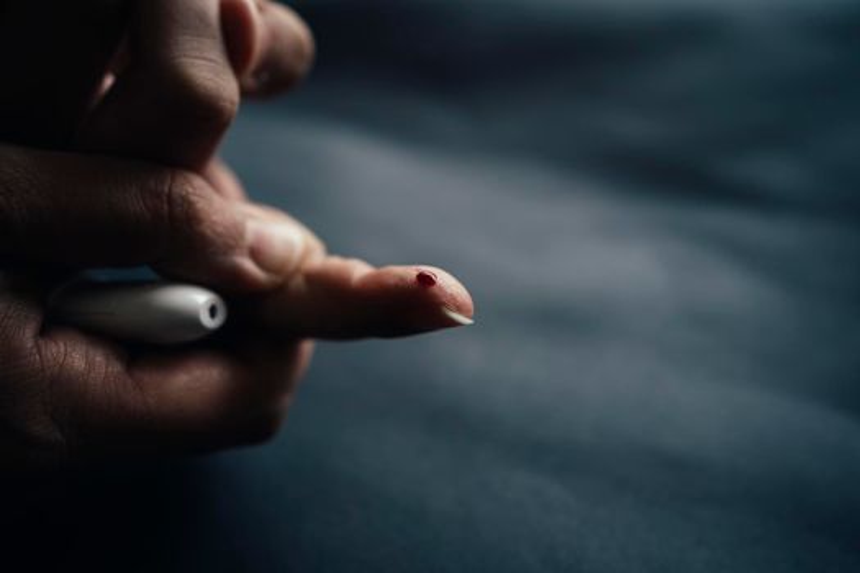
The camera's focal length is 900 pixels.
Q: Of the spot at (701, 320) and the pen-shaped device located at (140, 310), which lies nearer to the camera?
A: The pen-shaped device located at (140, 310)
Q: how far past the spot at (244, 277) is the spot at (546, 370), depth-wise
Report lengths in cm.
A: Roughly 4 cm
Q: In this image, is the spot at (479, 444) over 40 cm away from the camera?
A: No
